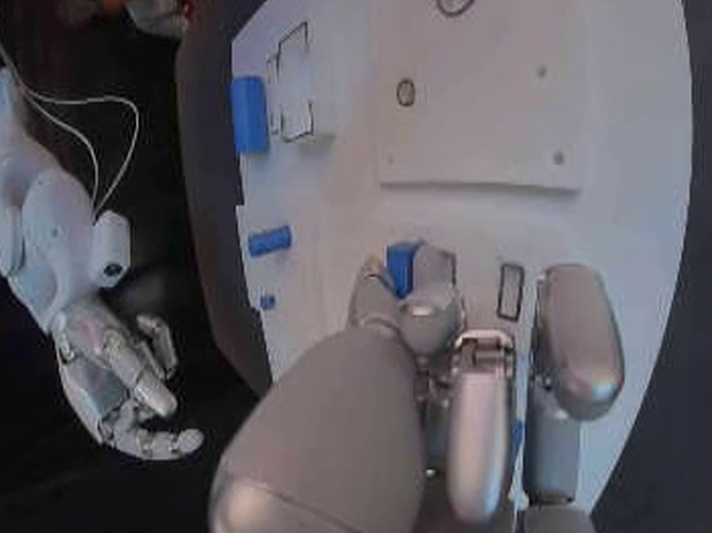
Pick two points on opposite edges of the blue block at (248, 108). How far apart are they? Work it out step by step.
True size ≈ 5.9 cm
Endpoints: (246, 76), (252, 153)
Size in the image = sqrt((252 - 246)^2 + (153 - 76)^2) = 77 px
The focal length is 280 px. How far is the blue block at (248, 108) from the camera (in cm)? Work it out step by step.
Distance = focal length * true size / size in the image = 280 * 5.9 / 77 = 21.5 cm
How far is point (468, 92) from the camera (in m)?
0.111
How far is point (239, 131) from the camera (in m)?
0.211
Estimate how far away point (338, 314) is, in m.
0.220
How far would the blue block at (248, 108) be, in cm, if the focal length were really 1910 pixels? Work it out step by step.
Distance = focal length * true size / size in the image = 1910 * 5.9 / 77 = 146.4 cm
